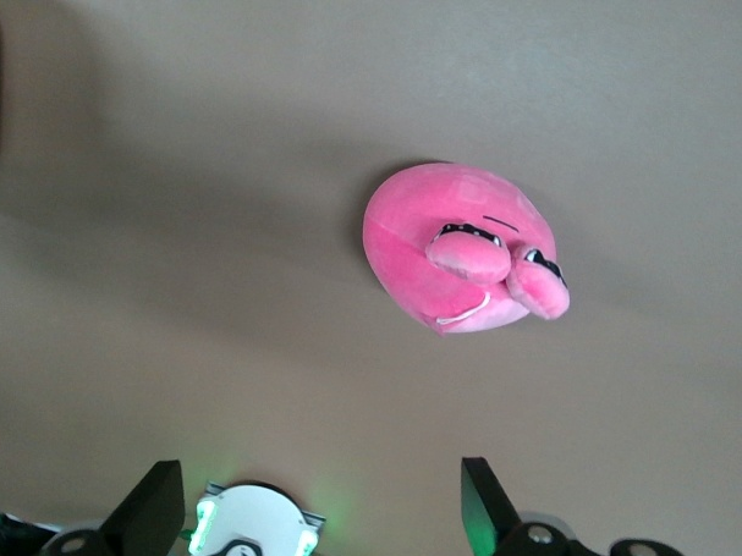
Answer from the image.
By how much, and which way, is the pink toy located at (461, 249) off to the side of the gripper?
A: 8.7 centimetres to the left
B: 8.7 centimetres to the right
B
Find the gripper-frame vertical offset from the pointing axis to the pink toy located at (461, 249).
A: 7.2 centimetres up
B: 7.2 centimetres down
A
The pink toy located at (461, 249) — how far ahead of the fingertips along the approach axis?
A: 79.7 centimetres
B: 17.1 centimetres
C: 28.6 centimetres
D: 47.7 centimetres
B
